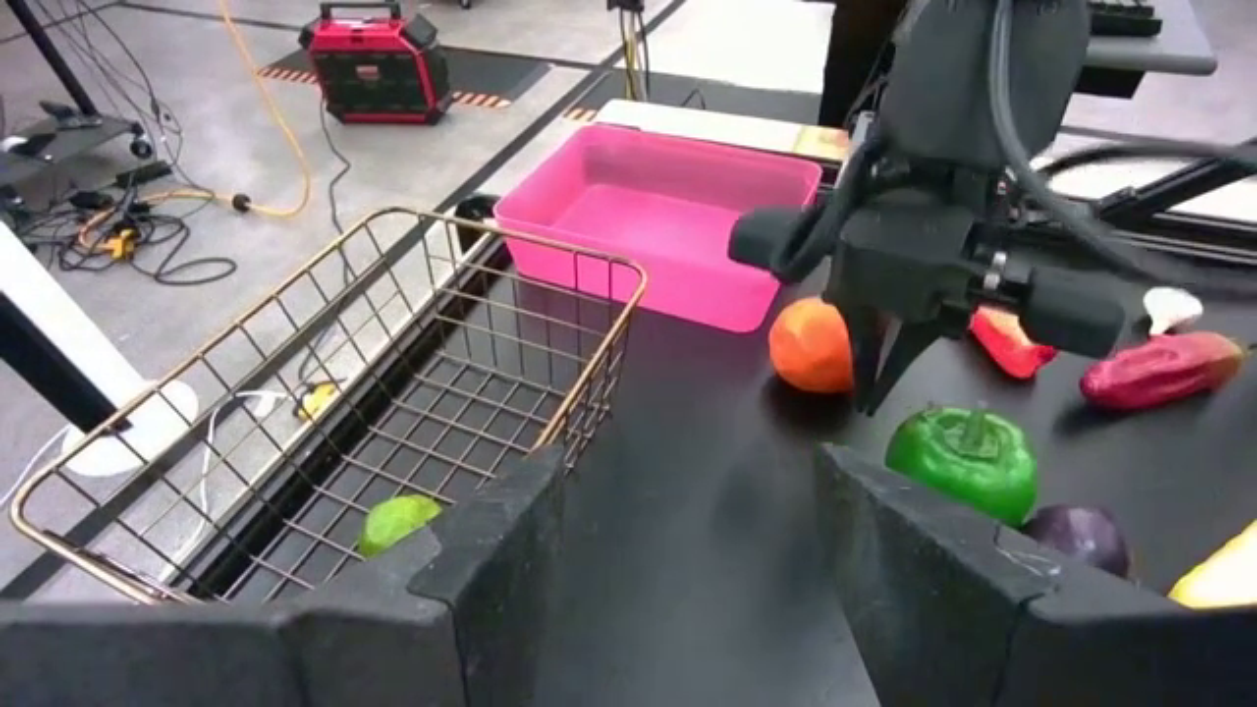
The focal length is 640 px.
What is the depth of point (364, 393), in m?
0.482
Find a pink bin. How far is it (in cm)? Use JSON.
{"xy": [639, 195], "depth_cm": 67.9}
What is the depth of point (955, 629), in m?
0.068
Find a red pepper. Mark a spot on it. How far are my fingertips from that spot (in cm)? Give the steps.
Where the fingertips would meet: pixel (693, 470), depth ≈ 11.0 cm
Red pepper: pixel (1185, 364), depth ≈ 45.1 cm
Forward = object depth − fingertip depth = 45.1 − 11.0 = 34.1 cm
Right of the fingertips ≈ 38.5 cm
Down from the fingertips ≈ -1.5 cm
Total distance = √(forward² + right² + down²) = √(34.1² + 38.5² + (-1.5)²) = 51.5 cm
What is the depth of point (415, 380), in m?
0.510
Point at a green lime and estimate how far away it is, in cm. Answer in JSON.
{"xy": [403, 513], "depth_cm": 37.7}
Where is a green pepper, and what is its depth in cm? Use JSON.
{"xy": [957, 448], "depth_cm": 34.4}
